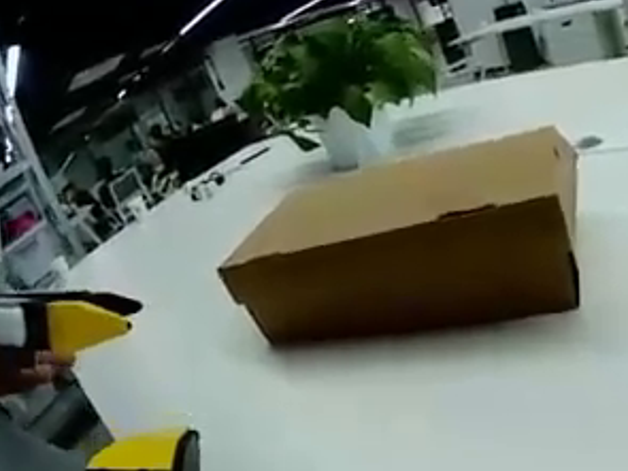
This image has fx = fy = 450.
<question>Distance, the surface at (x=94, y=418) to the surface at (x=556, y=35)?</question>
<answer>3.342 m</answer>
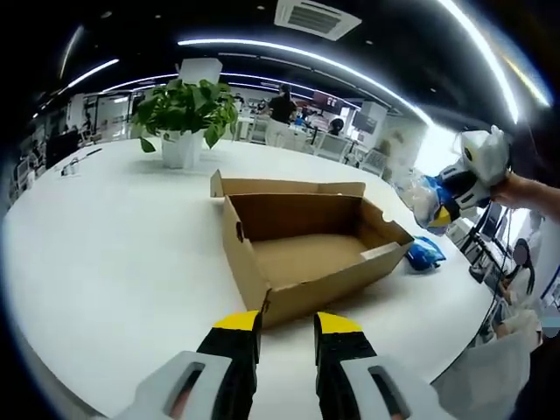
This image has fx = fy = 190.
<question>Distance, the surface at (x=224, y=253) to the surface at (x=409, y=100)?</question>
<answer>5.060 m</answer>
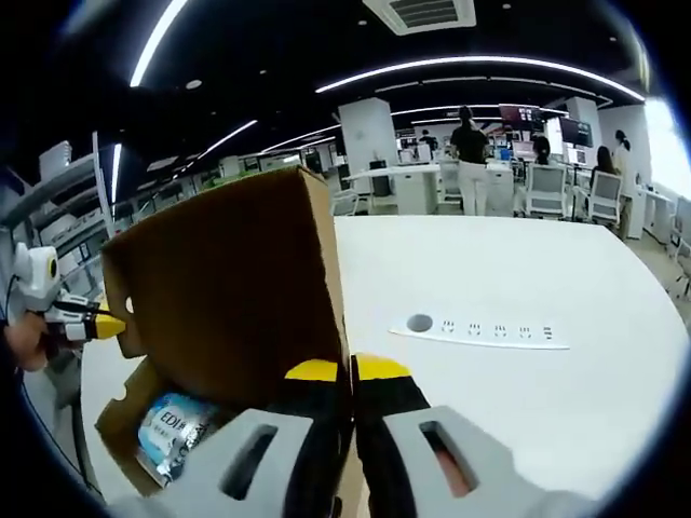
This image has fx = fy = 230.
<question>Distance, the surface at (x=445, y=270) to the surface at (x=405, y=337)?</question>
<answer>0.208 m</answer>
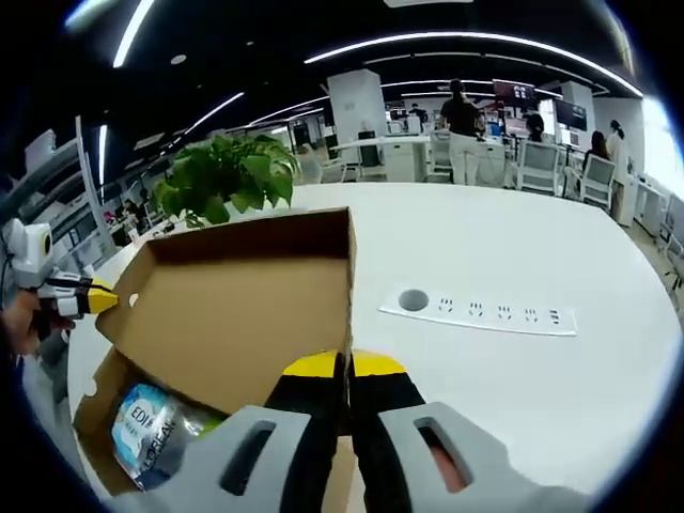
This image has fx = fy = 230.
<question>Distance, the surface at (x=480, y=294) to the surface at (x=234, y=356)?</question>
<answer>0.301 m</answer>
